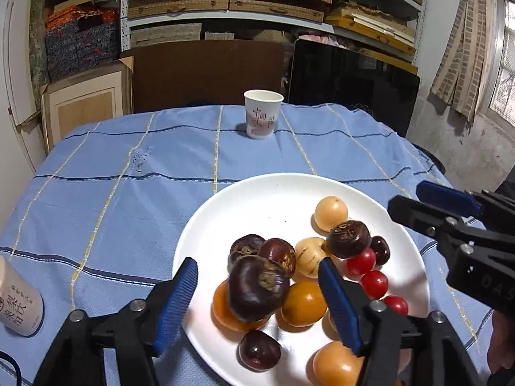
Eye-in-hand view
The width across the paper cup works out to 59 mm.
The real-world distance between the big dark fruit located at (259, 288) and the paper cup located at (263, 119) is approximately 324 mm.
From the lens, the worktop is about 278 mm away.
